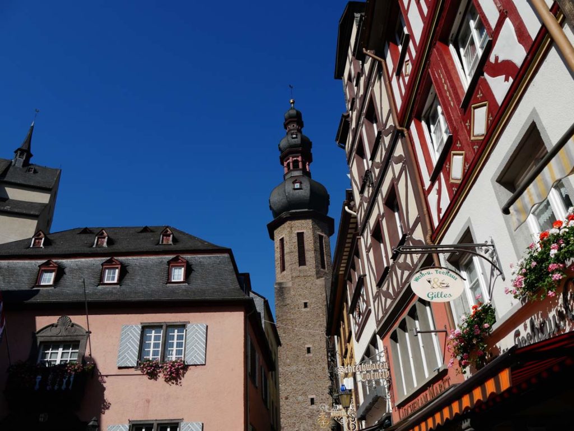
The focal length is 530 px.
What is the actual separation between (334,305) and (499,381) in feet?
60.5

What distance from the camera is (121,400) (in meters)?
15.0

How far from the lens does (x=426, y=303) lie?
9516 millimetres

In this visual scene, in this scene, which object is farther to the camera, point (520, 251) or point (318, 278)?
point (318, 278)

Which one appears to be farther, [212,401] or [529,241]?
[212,401]

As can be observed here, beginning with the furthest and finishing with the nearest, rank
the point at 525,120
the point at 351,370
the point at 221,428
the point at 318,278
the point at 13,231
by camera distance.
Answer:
the point at 318,278 → the point at 13,231 → the point at 221,428 → the point at 351,370 → the point at 525,120

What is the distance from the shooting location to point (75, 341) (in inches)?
630

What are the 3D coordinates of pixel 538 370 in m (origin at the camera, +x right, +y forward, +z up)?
(2.03, 4.28, -1.25)

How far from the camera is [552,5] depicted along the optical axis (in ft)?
17.0

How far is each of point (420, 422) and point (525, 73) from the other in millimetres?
4277

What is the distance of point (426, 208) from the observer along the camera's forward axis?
921 cm

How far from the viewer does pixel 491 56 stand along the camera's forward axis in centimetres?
654

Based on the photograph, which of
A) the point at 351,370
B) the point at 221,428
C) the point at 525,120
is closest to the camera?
the point at 525,120

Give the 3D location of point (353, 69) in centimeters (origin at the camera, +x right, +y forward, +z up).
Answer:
(192, 1523, 420)

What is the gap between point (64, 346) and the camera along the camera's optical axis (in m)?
16.0

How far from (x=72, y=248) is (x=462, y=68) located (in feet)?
53.3

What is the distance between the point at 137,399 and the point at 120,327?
2.35 meters

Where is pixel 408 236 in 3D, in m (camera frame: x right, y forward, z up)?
(2.32, 10.09, -0.39)

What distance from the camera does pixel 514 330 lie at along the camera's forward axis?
611cm

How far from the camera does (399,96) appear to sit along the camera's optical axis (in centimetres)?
1066

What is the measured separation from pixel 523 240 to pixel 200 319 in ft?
39.9

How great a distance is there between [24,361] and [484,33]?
583 inches

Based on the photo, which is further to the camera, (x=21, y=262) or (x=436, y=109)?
(x=21, y=262)
